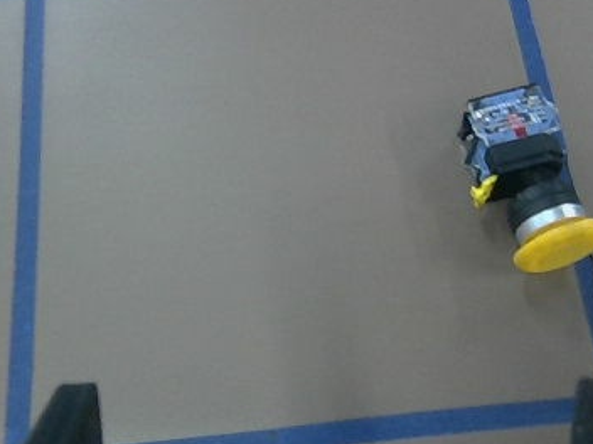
how far is the point at (76, 412) from the point at (403, 68) in real life
[A] 14.9 cm
[B] 27.9 cm
Answer: B
The point at (403, 68) — depth?
[A] 23.8 cm
[B] 37.5 cm
Answer: B
Need depth of the point at (317, 396) from the camera.
[A] 31.4 cm
[B] 18.6 cm
Answer: A
What's the depth to the point at (238, 219)?
[A] 68.8 cm
[B] 34.4 cm
Answer: B
What distance separates the point at (31, 58) from the camera?
[A] 21.4 cm
[B] 37.6 cm
Answer: B
So how far is the point at (437, 285) from the point at (31, 58)?
[A] 21.9 cm
[B] 6.4 cm
[C] 11.8 cm
[D] 40.6 cm
Answer: A
Please tell me the depth of the point at (437, 285) as seen from the camera.
[A] 134.7 cm
[B] 84.6 cm
[C] 33.3 cm
[D] 53.1 cm
Answer: C
